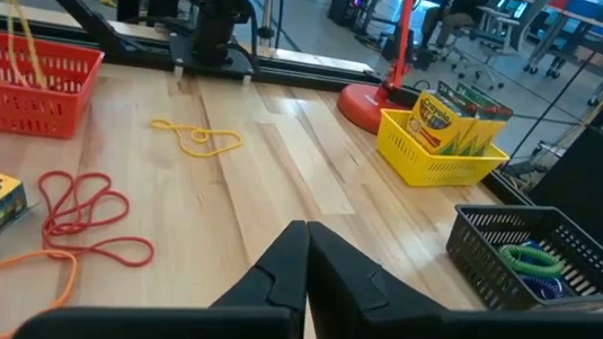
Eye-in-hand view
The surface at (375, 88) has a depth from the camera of 66.1 cm.
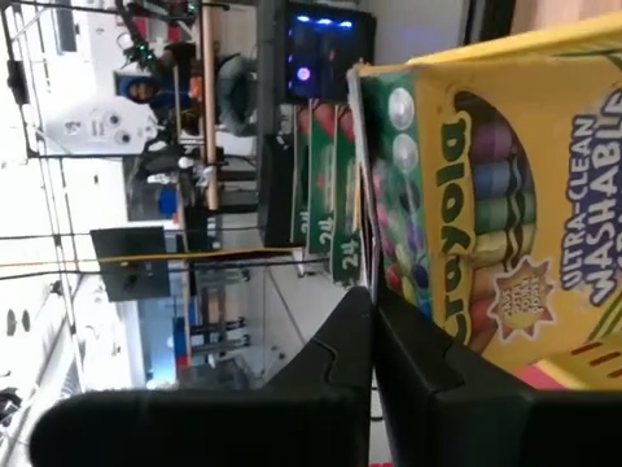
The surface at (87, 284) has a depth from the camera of 399.6 cm.
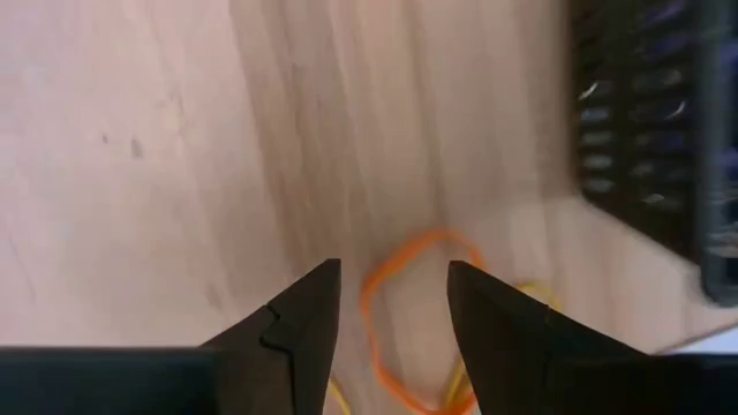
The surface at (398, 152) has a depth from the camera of 11.3 cm.
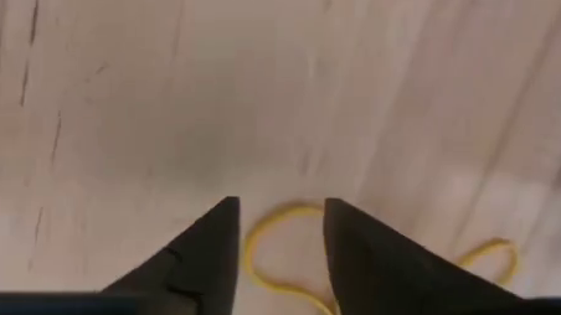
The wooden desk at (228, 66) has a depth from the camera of 10.6 cm.
